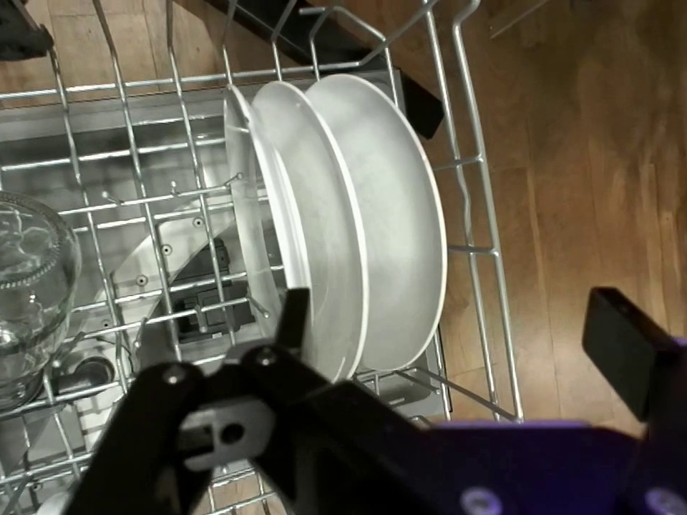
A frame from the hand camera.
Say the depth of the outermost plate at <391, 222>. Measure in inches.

12.2 inches

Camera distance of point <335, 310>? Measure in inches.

12.3 inches

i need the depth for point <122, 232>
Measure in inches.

16.4 inches

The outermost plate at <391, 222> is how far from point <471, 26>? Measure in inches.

37.7 inches

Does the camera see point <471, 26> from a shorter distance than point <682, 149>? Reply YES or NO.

YES

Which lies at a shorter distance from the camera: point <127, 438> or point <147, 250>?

point <127, 438>

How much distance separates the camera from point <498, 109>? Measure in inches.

44.8 inches

